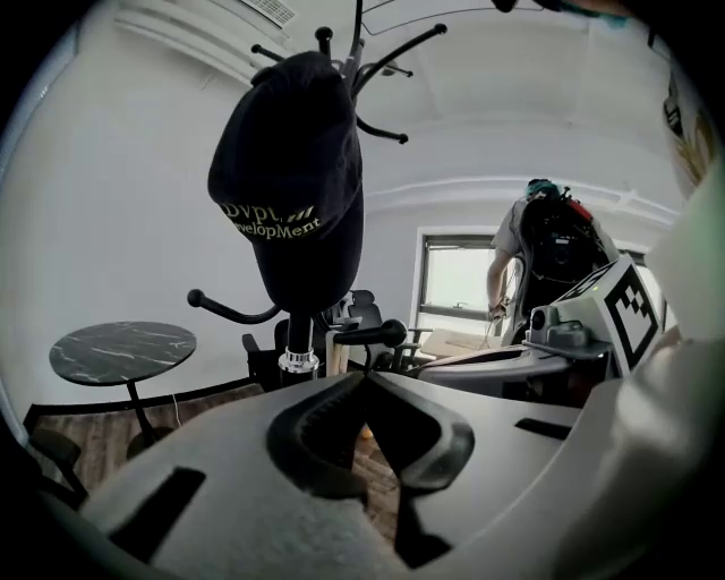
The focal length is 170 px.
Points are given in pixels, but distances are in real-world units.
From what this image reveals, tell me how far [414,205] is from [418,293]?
1.012m

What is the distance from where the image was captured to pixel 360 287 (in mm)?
2049

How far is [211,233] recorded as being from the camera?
1011 mm

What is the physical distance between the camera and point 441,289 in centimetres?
193.8

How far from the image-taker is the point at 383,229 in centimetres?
194.6

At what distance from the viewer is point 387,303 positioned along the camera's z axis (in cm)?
192.1

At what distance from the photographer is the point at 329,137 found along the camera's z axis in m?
0.091

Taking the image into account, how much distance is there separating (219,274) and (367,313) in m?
1.298

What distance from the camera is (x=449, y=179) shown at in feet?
4.373

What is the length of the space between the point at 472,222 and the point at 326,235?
1.918m

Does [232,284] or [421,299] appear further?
[421,299]

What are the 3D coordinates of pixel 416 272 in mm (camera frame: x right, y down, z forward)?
(583, -177, 1822)

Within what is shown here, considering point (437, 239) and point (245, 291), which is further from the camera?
point (437, 239)

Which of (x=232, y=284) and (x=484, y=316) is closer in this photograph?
(x=232, y=284)

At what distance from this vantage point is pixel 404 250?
1849 mm

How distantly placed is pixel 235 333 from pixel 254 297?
1.172 ft

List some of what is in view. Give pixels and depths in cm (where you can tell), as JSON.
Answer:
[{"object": "round black marble bench", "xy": [121, 348]}, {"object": "dark cap", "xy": [293, 193], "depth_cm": 8.9}]

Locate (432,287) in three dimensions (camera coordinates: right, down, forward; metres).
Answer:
(0.840, -0.017, 1.995)
